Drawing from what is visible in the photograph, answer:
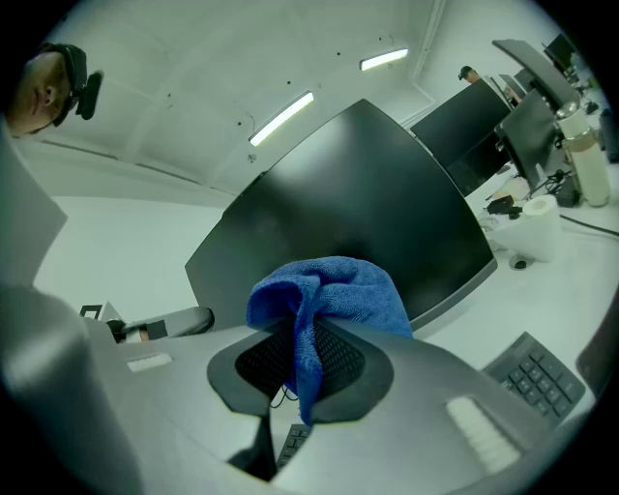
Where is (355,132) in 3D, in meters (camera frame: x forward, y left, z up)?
(0.178, -0.068, 0.161)

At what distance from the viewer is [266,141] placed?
251.3 centimetres

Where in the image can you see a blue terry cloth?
(329, 289)

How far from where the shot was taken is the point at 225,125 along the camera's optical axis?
5.904 feet

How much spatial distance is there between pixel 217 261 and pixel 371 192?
11.75 inches

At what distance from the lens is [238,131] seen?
6.659 ft

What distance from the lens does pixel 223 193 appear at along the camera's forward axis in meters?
2.951

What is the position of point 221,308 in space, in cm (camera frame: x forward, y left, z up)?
(26.5, 18.1, -13.7)

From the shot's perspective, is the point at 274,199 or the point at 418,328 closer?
the point at 418,328

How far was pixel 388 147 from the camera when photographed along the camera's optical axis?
0.539 feet

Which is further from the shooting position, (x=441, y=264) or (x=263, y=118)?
(x=263, y=118)

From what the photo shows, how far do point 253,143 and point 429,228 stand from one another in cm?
247.4

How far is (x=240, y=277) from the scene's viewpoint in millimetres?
245

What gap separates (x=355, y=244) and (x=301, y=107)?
249.3 centimetres

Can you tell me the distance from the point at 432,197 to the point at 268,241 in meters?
0.239

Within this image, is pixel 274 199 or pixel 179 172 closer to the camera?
pixel 274 199

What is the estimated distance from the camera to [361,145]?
17.6 cm

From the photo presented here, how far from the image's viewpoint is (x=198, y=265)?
0.955 feet
